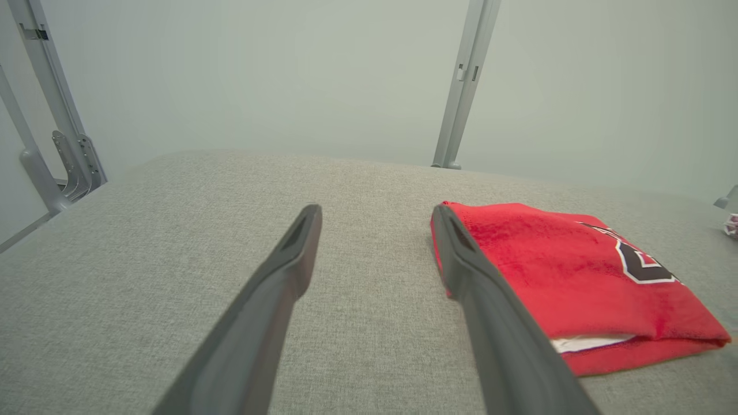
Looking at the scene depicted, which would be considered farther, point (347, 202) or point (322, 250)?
point (347, 202)

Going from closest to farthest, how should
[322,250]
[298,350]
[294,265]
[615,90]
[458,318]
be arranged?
[294,265], [298,350], [458,318], [322,250], [615,90]

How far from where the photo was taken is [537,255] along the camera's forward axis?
246 mm

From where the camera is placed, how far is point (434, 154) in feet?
2.624

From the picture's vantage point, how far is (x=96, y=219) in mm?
290

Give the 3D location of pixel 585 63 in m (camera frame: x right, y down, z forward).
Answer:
(0.535, -0.335, 0.680)

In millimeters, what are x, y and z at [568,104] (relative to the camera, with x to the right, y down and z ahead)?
(524, -248, 732)

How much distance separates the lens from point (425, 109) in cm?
73.2

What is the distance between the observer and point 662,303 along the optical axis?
21.8 centimetres

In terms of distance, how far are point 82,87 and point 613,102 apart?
1402 mm

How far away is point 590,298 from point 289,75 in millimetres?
714

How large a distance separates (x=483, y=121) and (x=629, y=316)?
0.636m

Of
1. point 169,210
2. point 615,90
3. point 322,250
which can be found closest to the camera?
point 322,250

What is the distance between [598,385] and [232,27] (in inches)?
33.14

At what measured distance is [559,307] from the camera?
0.688 ft

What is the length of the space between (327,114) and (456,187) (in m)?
0.456

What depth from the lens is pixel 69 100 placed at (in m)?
0.700

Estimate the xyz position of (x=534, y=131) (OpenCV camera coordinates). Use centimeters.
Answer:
(45.2, -18.4, 77.0)

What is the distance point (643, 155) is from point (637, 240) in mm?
694

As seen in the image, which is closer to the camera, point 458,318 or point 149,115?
point 458,318

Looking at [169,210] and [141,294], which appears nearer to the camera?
[141,294]

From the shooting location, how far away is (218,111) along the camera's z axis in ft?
2.406

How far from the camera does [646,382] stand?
0.193 metres
